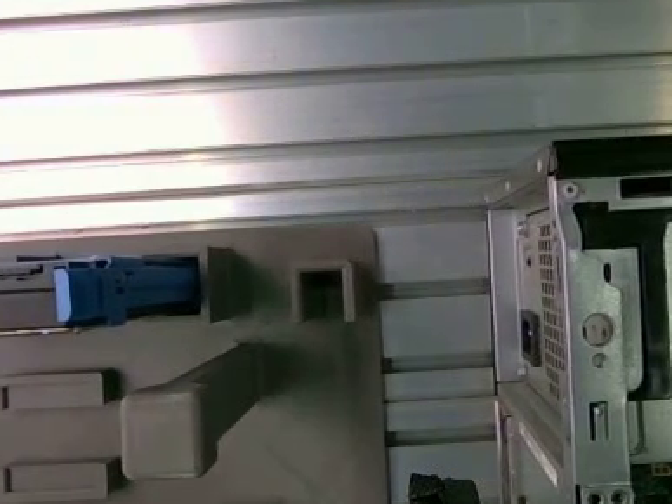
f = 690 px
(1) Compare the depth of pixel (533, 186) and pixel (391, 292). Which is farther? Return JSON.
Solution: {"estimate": "pixel (391, 292)"}
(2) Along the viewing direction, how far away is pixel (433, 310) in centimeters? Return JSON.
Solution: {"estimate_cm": 37.1}
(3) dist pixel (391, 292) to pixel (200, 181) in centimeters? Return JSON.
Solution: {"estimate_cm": 12.1}
